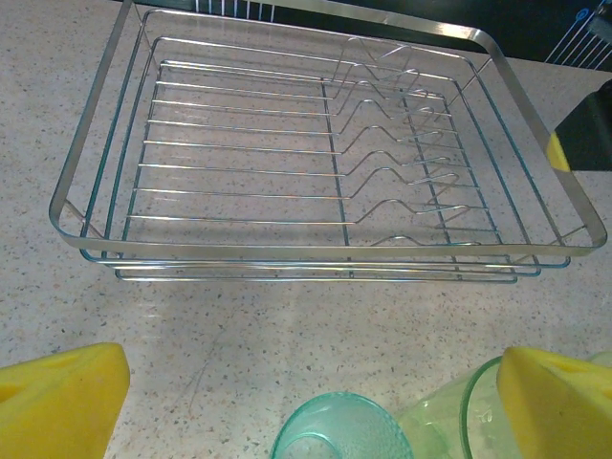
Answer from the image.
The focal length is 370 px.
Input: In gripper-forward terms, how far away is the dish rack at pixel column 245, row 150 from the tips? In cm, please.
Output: 34.3 cm
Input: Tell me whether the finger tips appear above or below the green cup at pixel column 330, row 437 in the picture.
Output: Above
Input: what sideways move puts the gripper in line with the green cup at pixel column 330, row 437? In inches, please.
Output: Right: 0.6 in
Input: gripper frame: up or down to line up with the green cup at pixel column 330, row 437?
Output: Down
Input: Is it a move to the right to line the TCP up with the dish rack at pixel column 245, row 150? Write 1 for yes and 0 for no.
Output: 0
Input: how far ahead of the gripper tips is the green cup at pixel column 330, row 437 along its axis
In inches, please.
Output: 4.2 in
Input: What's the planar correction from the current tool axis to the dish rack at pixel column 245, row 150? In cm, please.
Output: Left: 7.6 cm and down: 3.9 cm
